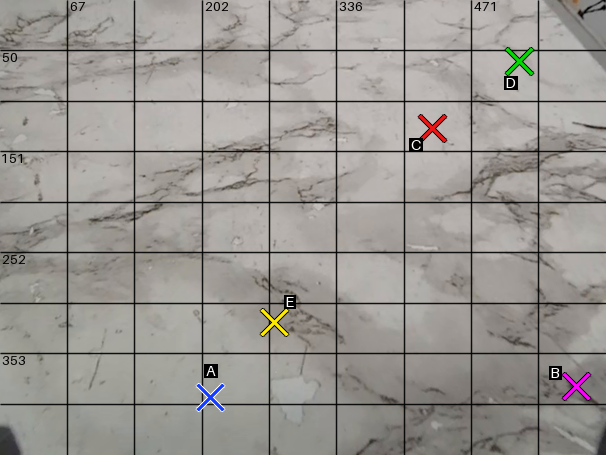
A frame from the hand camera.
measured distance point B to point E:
10.8cm
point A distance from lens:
21.0cm
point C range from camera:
30.3cm
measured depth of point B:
22.2cm
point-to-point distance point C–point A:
16.7cm
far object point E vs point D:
point D
